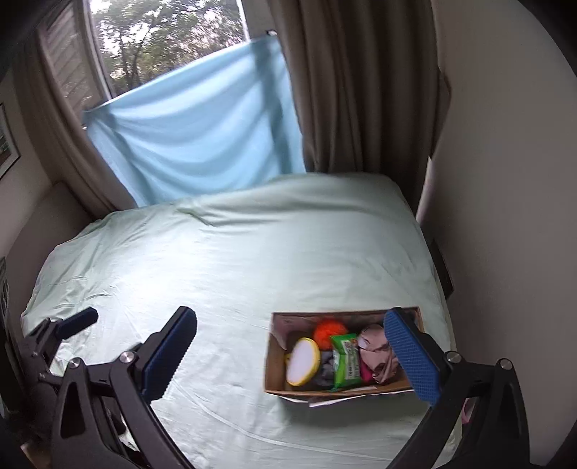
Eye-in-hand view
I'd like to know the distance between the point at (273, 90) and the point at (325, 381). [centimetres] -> about 100.5 centimetres
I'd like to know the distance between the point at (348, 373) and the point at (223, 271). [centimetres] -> about 45.7 centimetres
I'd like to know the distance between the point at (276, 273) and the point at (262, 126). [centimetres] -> about 68.3 centimetres
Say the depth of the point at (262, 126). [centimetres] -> about 89.8 centimetres
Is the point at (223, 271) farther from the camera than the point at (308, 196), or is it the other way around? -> the point at (308, 196)
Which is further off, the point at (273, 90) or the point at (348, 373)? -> the point at (273, 90)
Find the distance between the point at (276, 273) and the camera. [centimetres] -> about 60.8 centimetres
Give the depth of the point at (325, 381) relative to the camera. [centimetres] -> about 36.2 centimetres
